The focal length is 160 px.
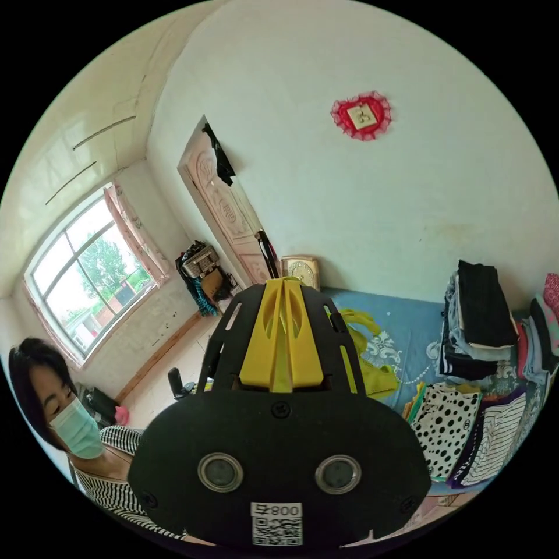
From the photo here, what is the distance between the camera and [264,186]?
1.51m

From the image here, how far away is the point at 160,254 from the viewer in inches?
122.21

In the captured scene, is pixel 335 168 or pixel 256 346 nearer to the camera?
pixel 256 346

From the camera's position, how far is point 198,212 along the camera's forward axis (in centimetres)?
248.9

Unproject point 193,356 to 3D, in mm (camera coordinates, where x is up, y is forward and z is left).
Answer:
(-1505, 2978, 1864)

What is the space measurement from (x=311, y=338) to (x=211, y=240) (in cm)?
327.9

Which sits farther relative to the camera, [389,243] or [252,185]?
[252,185]

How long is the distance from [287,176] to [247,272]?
197.1 cm

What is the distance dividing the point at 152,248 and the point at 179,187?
1.51 m

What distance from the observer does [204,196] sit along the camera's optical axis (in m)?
2.33

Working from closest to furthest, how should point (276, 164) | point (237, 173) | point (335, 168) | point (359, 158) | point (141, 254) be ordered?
1. point (359, 158)
2. point (335, 168)
3. point (276, 164)
4. point (237, 173)
5. point (141, 254)

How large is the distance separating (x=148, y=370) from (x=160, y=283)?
7.182 ft

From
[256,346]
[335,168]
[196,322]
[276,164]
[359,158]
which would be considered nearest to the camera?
[256,346]

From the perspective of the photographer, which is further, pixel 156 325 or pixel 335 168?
pixel 156 325

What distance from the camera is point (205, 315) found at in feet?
13.22

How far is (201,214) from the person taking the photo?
245.9cm

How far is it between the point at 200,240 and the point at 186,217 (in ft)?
2.02

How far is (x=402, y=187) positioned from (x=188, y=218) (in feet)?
11.63

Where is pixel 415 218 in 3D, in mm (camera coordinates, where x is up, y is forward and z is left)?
(483, 882, -970)

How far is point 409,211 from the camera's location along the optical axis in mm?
885

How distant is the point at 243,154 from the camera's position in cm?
134.3

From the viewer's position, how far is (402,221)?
0.97 meters

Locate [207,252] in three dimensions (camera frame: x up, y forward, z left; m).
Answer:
(0.688, 3.206, 1.575)
